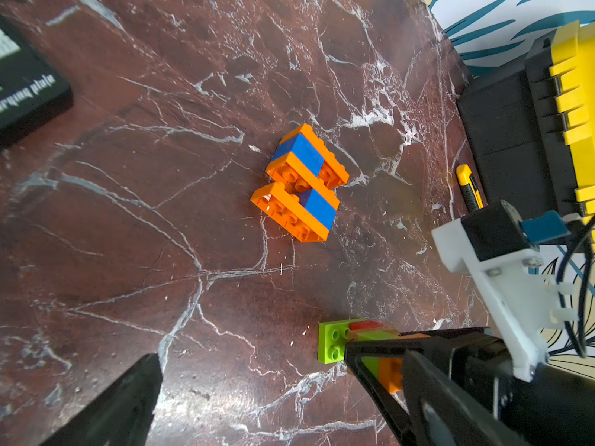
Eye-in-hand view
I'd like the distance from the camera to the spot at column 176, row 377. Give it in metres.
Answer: 0.157 metres
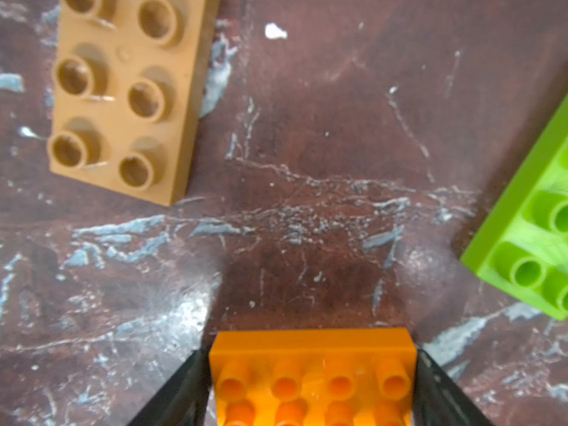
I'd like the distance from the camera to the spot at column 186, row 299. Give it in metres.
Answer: 0.096 metres
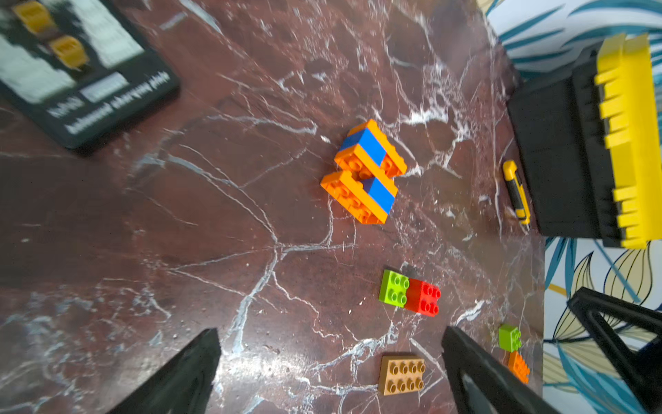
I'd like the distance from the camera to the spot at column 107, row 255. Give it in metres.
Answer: 0.133 metres
